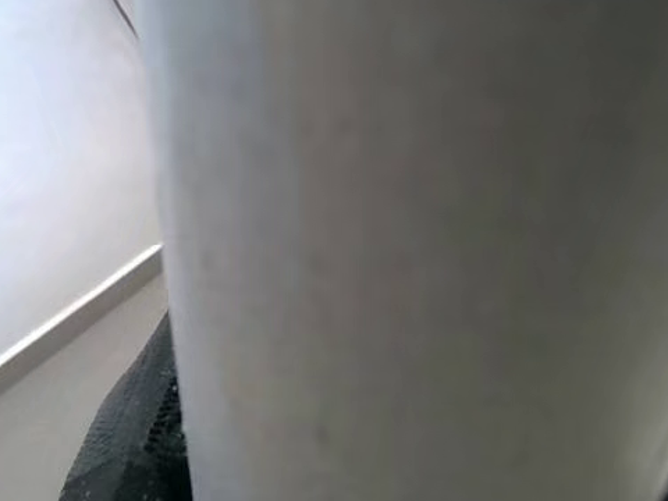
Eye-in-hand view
A straight line from the white leg at pixel (414, 223) to pixel (650, 203) would be 1.9cm long.
Seen from the camera, the white leg at pixel (414, 223) lies at a depth of 5.1cm.
From where the picture was taken, pixel (157, 391) is about 6.8cm away.
Along the camera's viewing axis, pixel (461, 295) is 5.3cm out.
The distance from the camera to pixel (536, 343) is 5.4cm.
